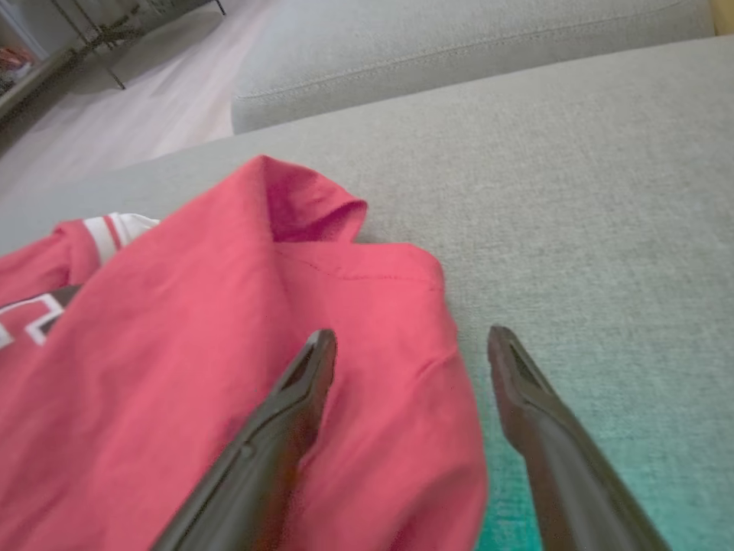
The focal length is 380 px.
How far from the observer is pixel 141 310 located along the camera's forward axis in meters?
0.12

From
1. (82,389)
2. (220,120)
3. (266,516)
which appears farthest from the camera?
(220,120)

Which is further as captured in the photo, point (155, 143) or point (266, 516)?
point (155, 143)

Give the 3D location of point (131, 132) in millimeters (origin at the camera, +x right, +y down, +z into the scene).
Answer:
(-869, -528, 1504)

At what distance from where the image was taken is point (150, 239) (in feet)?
0.45

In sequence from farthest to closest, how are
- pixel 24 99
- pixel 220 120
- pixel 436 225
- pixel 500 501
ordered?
pixel 24 99
pixel 220 120
pixel 436 225
pixel 500 501

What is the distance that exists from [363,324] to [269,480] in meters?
0.06

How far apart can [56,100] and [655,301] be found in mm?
2801

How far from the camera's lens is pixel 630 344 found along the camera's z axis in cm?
10.9

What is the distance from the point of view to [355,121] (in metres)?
0.27

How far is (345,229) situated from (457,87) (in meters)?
0.17

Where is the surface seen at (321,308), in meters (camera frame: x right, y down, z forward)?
(-0.015, 0.011, 0.129)

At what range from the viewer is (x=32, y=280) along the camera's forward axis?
167 mm

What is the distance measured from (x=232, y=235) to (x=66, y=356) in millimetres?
60

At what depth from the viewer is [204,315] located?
0.366ft

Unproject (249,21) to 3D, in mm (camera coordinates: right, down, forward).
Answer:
(-559, -1216, 1939)

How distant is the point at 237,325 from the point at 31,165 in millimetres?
2064

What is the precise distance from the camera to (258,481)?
0.06 metres

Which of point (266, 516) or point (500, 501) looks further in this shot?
point (500, 501)

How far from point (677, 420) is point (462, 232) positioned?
0.10 m

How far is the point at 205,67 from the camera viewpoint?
1696 mm

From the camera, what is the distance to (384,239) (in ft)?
0.57

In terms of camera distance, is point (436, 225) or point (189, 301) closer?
point (189, 301)
